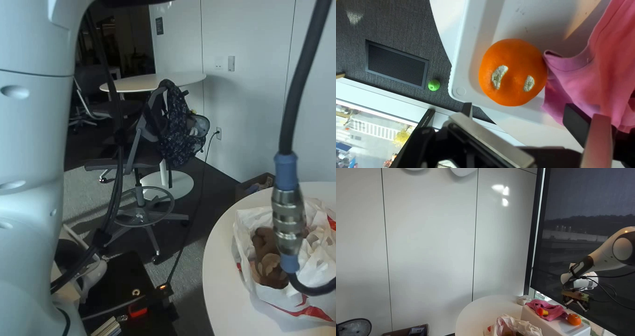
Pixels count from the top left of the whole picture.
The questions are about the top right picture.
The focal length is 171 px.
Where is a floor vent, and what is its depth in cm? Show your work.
Position in the image: (397, 64)
Edge pixels: (365, 55), (427, 75)
Size in pixels = √((427 - 365)² + (75 - 55)²) = 65 px
Actual size ≈ 44.8 cm
Depth = focal length × actual size / size in pixels = 171 × 44.8 / 65 = 117.9 cm
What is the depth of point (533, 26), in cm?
20.4
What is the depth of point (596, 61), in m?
0.156
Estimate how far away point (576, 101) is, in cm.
17.6
